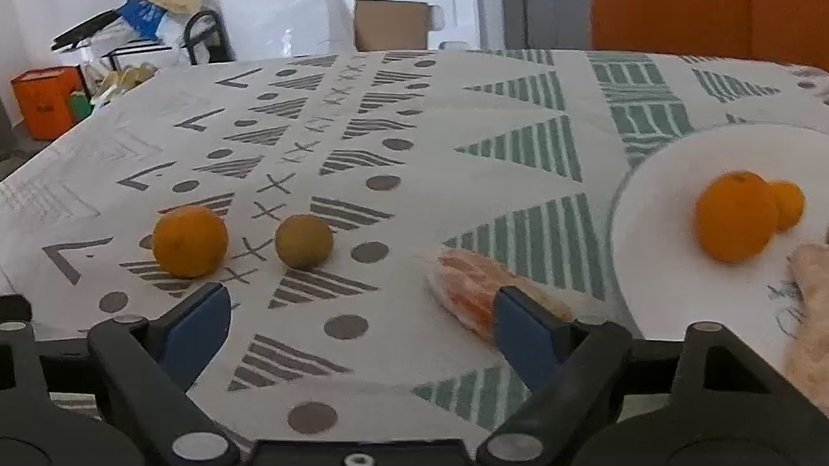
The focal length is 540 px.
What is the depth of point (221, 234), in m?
0.26
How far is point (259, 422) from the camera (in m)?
0.18
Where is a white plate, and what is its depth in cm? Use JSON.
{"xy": [669, 284], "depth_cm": 18.2}
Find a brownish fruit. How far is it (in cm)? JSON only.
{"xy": [305, 239], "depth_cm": 25.1}
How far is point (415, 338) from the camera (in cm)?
20.8
